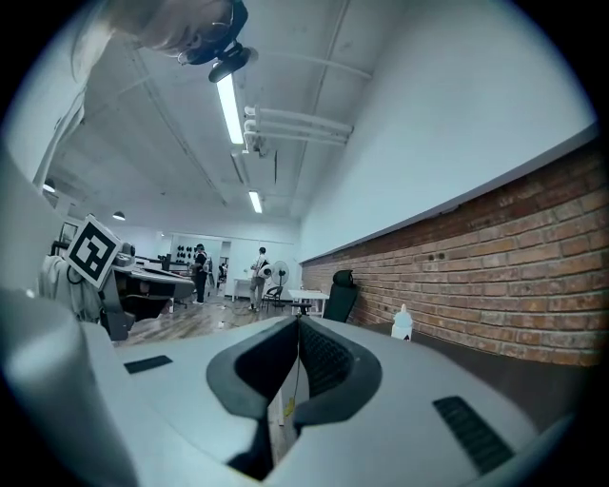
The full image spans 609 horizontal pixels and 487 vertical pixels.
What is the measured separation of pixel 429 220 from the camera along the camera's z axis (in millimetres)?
687

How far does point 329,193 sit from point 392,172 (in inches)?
55.99

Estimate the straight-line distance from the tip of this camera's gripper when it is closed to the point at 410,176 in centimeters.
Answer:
99.2

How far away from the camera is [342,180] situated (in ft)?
5.748

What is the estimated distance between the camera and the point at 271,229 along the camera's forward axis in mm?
4930

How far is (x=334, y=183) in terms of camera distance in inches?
79.83

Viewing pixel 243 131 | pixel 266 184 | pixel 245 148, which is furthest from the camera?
pixel 266 184

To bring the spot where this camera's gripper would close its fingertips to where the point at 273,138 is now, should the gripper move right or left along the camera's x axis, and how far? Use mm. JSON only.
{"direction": "left", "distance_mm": 470}

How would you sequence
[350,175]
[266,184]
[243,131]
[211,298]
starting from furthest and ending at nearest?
[211,298]
[266,184]
[243,131]
[350,175]

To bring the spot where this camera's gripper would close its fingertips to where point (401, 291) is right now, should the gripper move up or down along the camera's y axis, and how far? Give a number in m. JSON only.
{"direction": "down", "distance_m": 0.268}

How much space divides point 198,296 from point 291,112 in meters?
4.489

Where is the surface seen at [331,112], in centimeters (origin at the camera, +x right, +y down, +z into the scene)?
(41.1, -184.0, 154.5)

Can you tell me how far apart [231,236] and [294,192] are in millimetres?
2695

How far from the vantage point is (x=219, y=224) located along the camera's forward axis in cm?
463.9

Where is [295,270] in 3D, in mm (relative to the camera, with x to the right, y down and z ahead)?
(-219, 854, 4785)

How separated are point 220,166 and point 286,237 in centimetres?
295.6

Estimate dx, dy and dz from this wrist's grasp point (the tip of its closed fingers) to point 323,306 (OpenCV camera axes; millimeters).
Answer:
(316, 846, 1885)

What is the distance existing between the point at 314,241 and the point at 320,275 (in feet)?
2.343

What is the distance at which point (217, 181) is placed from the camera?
337.8 centimetres

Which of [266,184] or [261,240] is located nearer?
[266,184]

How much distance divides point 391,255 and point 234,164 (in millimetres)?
2705

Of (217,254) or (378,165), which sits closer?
(378,165)

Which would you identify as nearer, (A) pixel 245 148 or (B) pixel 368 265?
(B) pixel 368 265

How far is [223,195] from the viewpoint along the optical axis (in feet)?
13.408

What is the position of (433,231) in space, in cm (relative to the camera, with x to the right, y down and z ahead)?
(76.1, -8.0, 65.7)

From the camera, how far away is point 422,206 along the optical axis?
24.13 inches

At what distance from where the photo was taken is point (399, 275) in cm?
90.0
